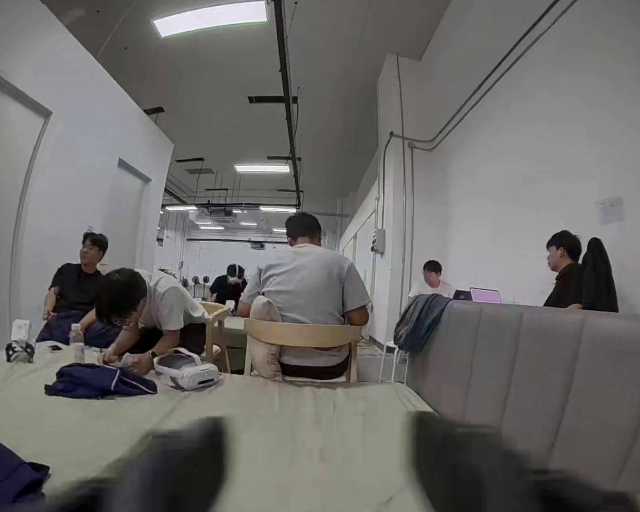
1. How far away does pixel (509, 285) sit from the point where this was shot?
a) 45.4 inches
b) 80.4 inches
b) 80.4 inches
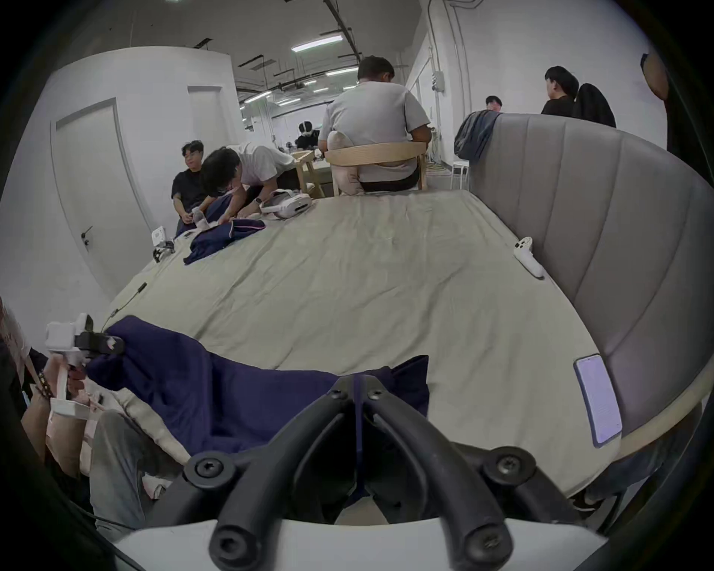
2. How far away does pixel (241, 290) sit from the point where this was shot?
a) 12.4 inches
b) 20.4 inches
b) 20.4 inches
